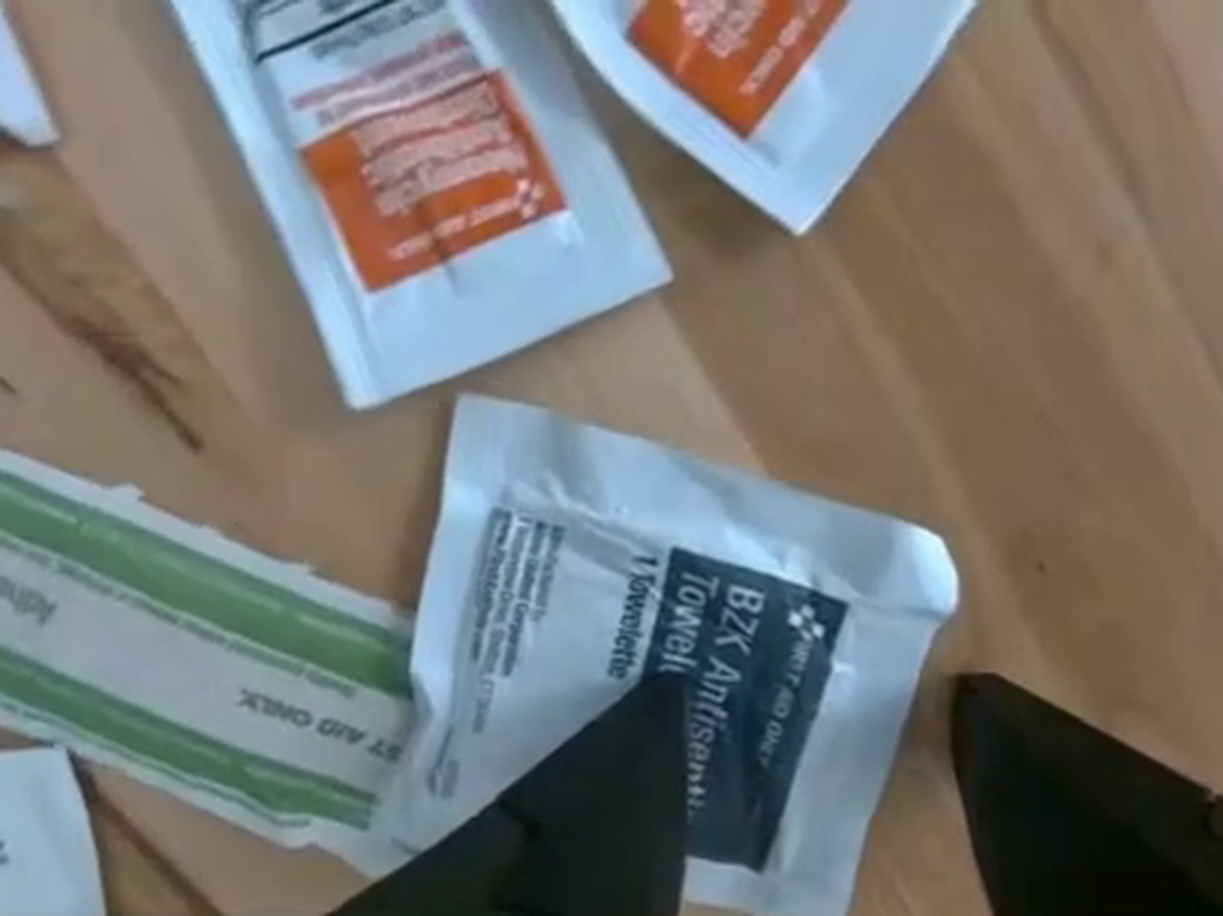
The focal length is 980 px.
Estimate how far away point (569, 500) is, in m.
0.090
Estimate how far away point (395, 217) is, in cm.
8.2
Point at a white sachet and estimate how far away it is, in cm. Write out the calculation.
Pixel: (629, 560)
Edge pixels: (422, 615), (907, 719)
Size in pixels = sqrt((907 - 422)^2 + (719 - 615)^2) = 496 px
True size ≈ 4.8 cm
Distance = focal length * true size / size in pixels = 980 * 4.8 / 496 = 9.5 cm
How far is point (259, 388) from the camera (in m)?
0.086
